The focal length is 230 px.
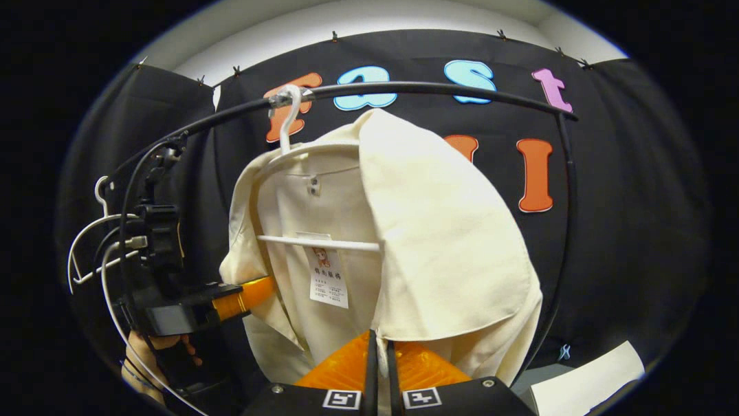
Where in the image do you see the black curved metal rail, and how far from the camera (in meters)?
(415, 86), 0.219 meters

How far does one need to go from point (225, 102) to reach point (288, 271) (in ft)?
4.155

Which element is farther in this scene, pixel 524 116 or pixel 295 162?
pixel 524 116

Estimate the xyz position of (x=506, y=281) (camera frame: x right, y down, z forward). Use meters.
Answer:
(0.072, 0.042, 0.092)

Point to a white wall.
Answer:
(360,10)

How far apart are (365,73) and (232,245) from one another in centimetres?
92.3

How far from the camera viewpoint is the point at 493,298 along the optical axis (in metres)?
0.092

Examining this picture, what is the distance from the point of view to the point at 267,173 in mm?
249

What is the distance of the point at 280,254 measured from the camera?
266 millimetres

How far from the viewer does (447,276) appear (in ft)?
0.335

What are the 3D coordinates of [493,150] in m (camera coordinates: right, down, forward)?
(0.431, -0.241, 0.656)

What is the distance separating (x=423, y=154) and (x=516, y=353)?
0.576ft

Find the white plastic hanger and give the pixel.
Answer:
(319, 242)

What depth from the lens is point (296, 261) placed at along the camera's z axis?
24.2cm

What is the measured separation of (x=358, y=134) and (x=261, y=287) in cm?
24.5

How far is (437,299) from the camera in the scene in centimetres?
9.8

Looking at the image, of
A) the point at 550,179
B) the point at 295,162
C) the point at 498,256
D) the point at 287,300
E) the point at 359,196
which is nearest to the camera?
the point at 498,256

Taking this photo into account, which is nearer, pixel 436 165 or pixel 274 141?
pixel 436 165

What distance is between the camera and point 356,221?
0.184 m

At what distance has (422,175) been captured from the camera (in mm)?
122
